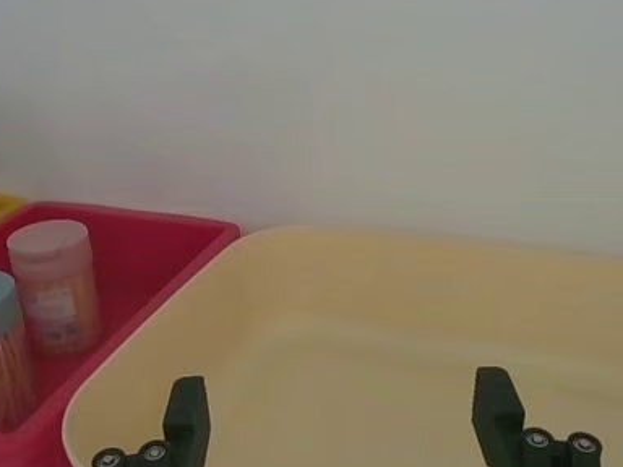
Looking at this photo, what's the depth of pixel x=578, y=198?
39.3 cm

Looking at this photo, what's the depth of the beige tub near x=476, y=331?
41.9 cm

Looking at this photo, what's the depth of pixel x=72, y=300?
40.7 cm

Looking at this photo, what's the depth of pixel x=179, y=15?
42.1 cm

Looking at this photo, what's the depth of pixel x=70, y=329?
41.3 cm

